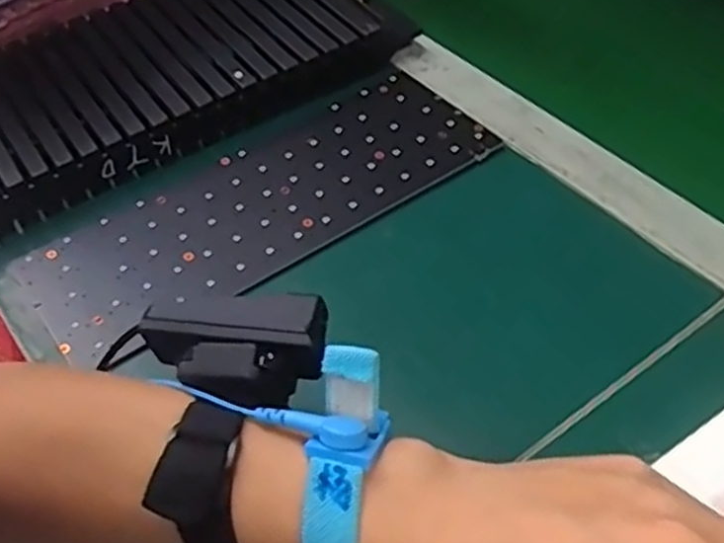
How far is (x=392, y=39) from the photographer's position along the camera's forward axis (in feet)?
1.743

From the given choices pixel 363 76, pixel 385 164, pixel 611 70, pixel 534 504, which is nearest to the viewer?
pixel 534 504

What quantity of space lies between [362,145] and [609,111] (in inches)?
21.08

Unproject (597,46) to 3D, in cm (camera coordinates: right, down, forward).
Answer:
(24.8, -24.2, 89.6)

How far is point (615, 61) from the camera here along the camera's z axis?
35.57 inches

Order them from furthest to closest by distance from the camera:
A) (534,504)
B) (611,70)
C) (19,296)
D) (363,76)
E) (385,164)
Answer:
(611,70)
(363,76)
(385,164)
(19,296)
(534,504)

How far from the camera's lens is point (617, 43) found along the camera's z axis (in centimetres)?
89.5

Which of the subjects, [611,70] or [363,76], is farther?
[611,70]

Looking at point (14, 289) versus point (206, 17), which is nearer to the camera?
point (14, 289)

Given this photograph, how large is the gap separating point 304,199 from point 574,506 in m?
0.243

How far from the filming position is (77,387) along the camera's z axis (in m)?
0.293

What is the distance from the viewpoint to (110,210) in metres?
0.450

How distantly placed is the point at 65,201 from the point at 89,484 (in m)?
0.214

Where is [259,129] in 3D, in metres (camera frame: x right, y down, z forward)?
(-0.066, -0.090, 0.497)

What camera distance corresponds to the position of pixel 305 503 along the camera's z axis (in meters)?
0.272

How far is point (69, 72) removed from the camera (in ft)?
1.516

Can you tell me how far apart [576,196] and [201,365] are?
26.3 centimetres

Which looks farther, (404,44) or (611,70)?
(611,70)

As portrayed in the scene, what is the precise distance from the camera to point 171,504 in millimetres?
269

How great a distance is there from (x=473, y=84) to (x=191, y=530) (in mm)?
369

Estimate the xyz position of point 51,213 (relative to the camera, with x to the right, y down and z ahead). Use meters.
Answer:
(-0.183, -0.034, 0.447)

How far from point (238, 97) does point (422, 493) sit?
0.284 metres

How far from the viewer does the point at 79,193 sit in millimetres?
451
